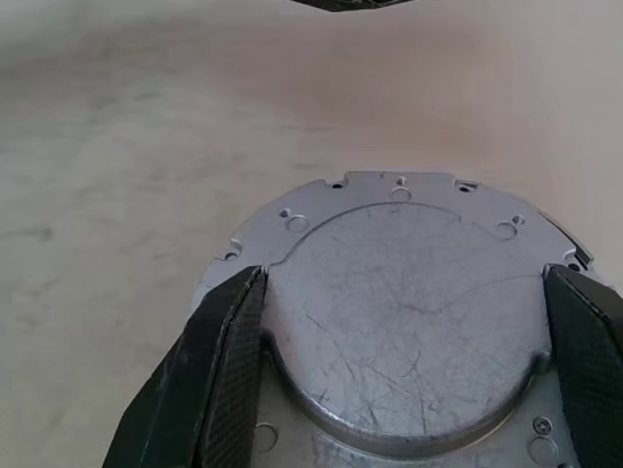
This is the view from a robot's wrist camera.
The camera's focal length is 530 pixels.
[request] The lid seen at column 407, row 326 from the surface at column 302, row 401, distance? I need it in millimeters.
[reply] approx. 22 mm
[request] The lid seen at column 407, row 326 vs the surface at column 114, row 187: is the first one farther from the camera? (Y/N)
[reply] N
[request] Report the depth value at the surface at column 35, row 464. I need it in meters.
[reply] approx. 0.151 m
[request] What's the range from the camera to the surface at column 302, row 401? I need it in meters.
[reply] approx. 0.090 m
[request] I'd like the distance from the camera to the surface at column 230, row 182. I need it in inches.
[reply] approx. 8.2 in
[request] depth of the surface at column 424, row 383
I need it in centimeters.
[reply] approx. 8.8 cm
